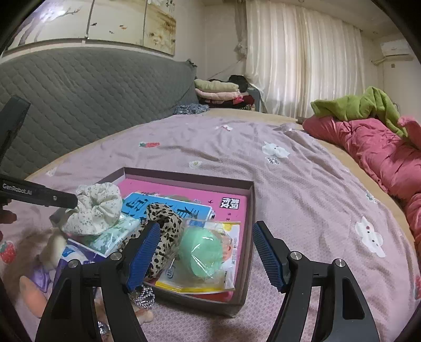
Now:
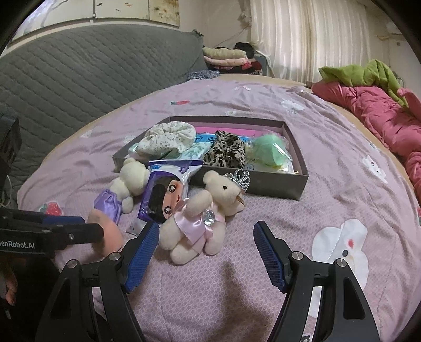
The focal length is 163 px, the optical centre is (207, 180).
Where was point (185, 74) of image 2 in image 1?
[172, 107]
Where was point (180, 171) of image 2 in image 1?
hidden
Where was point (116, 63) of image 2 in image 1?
[97, 91]
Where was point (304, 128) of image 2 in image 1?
[281, 187]
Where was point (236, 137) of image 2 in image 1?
[168, 218]
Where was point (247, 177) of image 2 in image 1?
[150, 295]
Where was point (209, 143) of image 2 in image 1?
[137, 222]
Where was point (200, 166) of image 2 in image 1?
hidden
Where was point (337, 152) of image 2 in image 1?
[321, 224]
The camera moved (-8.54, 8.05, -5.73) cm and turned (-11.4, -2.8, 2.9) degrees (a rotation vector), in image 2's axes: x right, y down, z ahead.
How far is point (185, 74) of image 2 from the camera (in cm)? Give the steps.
Same point in image 1: (172, 107)
Lens distortion: too large to triangulate
Depth ≈ 120.8 cm
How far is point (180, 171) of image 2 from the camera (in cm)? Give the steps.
Same point in image 1: hidden, so can't triangulate
Depth ≈ 18.6 cm
